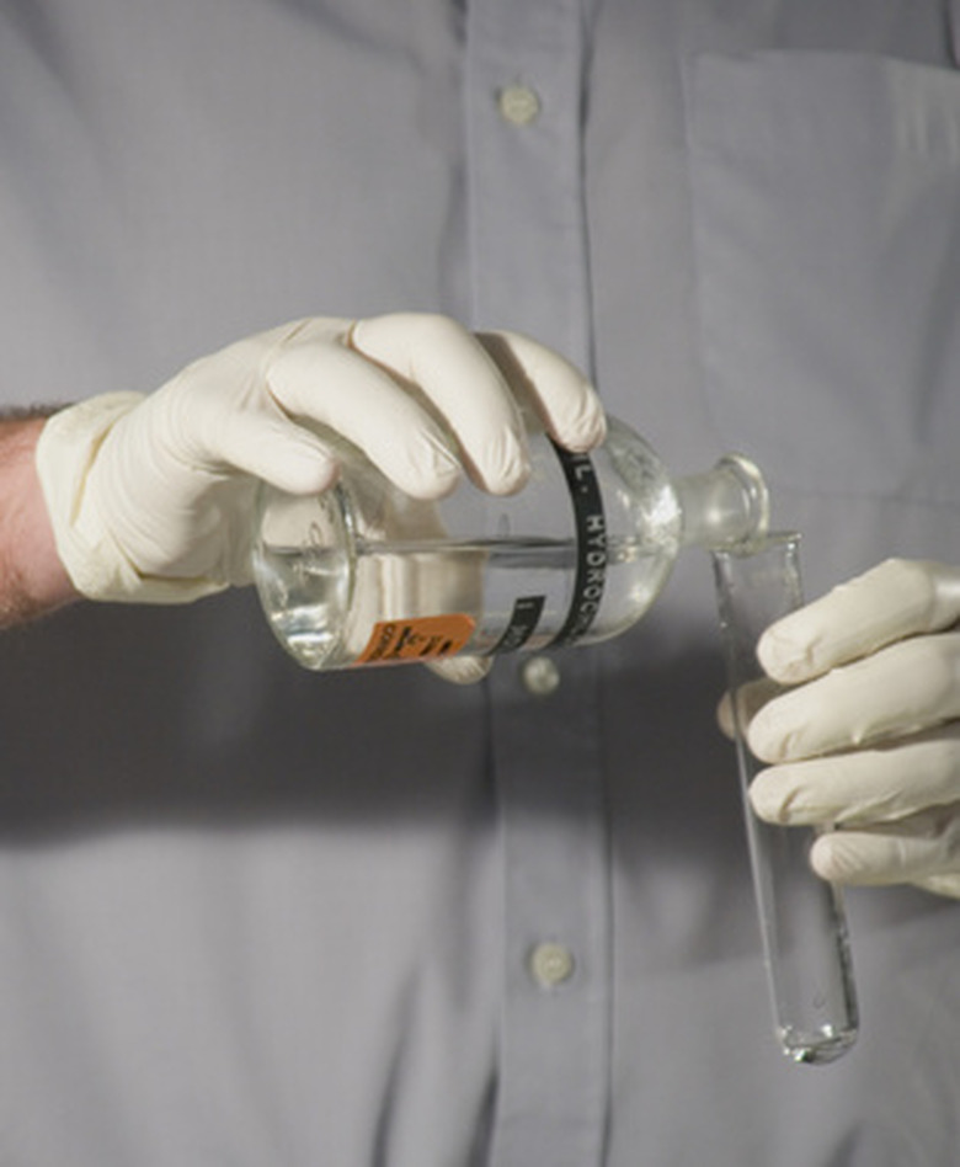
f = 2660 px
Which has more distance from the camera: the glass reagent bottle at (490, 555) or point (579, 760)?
Point (579, 760)

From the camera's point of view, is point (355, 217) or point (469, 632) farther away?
Point (355, 217)

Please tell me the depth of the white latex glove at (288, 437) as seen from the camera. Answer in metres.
0.707m

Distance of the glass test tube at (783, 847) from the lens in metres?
0.781m

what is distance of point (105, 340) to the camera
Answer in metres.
0.876m

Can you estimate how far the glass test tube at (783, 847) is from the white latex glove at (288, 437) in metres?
0.197m

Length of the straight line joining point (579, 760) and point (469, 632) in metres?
0.178m

